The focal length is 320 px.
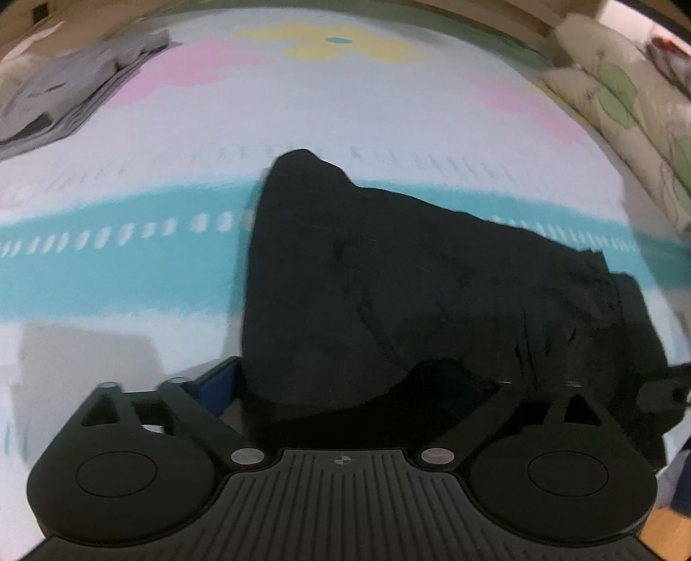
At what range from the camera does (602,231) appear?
27.2cm

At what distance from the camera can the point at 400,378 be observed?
0.134 metres

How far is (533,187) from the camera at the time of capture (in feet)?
0.913

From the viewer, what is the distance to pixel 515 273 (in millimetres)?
177

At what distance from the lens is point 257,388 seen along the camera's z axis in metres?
0.121

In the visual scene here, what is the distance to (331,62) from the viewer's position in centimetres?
36.1

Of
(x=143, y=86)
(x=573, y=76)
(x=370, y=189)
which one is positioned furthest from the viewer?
(x=573, y=76)

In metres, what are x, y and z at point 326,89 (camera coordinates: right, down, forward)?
(-0.019, -0.208, 0.309)

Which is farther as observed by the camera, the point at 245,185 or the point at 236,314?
the point at 245,185

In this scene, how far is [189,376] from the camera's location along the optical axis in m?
0.138

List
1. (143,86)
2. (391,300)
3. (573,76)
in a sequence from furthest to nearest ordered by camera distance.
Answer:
(573,76) > (143,86) > (391,300)

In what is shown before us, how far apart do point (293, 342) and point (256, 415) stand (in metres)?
0.036

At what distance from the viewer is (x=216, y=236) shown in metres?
0.185

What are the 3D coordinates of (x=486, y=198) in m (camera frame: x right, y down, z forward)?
(0.124, -0.067, 0.249)

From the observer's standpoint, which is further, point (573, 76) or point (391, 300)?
point (573, 76)

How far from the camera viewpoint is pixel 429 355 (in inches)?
5.60

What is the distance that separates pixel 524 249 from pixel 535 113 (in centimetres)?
41.1

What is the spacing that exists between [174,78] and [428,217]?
13.95 inches

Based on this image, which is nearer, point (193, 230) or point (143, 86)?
point (193, 230)

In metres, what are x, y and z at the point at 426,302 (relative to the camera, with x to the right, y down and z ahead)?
(0.043, 0.014, 0.158)

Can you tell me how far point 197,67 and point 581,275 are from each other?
48.0cm

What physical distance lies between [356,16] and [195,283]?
0.753 metres

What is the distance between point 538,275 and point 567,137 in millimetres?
417
